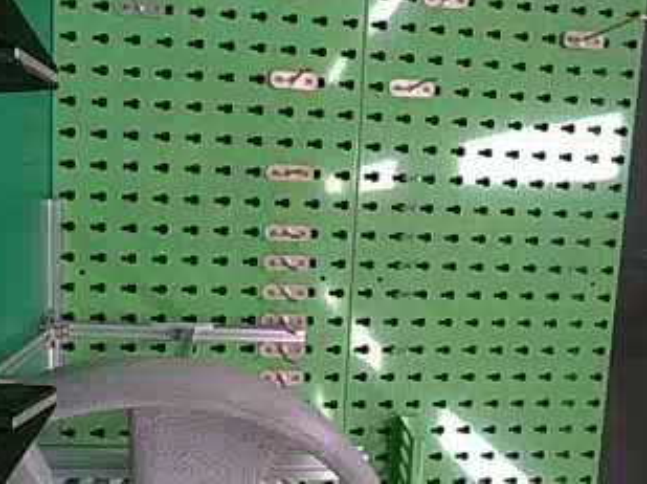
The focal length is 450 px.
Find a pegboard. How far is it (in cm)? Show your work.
Location: (459, 202)
Edges: (65, 232), (620, 232)
Size in pixels = 620 - 65 = 555 px
Physical size ~ 97.0 cm
Distance from the camera = focal length * physical size / size in pixels = 450 * 97.0 / 555 = 78.6 cm
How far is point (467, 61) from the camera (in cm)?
76.5
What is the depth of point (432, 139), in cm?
76.7
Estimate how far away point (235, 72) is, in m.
0.730
